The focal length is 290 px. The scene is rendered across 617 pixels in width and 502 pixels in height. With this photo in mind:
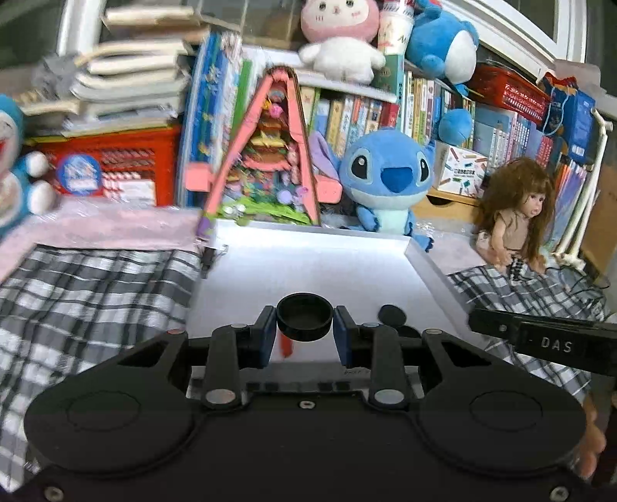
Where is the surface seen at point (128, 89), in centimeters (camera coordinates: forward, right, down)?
(32.5, -26.6, -23.1)

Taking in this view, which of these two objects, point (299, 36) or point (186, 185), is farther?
point (299, 36)

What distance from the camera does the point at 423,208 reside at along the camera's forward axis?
541mm

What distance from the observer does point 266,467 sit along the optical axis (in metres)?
0.039

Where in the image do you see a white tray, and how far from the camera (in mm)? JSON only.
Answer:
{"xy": [308, 263], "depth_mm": 376}

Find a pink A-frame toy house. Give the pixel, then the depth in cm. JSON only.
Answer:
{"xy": [270, 155], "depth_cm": 36.9}

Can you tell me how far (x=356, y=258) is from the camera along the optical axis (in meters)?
0.407

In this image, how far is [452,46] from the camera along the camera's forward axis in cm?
42.0

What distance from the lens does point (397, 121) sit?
493mm

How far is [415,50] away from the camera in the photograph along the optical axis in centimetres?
45.8

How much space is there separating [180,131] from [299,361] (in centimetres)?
38.6

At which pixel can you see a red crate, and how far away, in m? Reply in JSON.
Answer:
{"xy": [115, 162], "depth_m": 0.389}

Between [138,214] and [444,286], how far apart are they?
0.463 meters

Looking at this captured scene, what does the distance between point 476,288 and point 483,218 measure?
0.246 m

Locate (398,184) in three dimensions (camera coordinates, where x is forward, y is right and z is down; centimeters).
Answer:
(38.9, 13.0, -8.2)

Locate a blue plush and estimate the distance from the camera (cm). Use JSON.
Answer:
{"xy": [385, 174], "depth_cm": 38.3}

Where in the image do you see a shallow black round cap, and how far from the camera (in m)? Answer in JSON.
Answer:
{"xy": [304, 311], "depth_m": 0.171}

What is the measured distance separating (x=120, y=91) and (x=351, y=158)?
0.373 m

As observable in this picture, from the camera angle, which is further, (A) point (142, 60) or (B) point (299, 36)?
(B) point (299, 36)

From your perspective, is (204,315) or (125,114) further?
(125,114)

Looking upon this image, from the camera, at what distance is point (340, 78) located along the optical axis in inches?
17.83

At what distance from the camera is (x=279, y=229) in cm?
39.9
